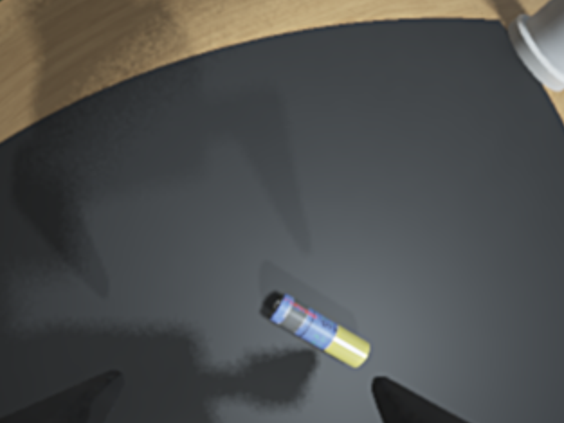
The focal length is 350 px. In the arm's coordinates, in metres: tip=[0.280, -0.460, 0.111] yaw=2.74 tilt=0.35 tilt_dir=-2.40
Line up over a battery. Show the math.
Battery: pixel (319, 330)
Going straight down, the gripper lands at: (239, 369)
Offset right in the image ≈ 0.037 m
Offset up in the image ≈ 0.020 m
Image right, in the arm's axes = (cos(yaw), sin(yaw)) = (cos(2.74), sin(2.74)) = (-0.920, 0.391)
Image up, in the arm's axes = (-sin(yaw), cos(yaw)) = (-0.391, -0.920)
Move = offset right × image right + offset up × image up = 0.037 × (-0.920, 0.391) + 0.020 × (-0.391, -0.920) = (-0.042, -0.004) m
Goal = tip + move = (0.280, -0.460) + (-0.042, -0.004) = (0.238, -0.464) m
Length of the move = √((-0.042)² + (-0.004)²) = 0.042 m
Lined up to begin with (within 0.02 m)? 0.042 ≥ 0.02, so no
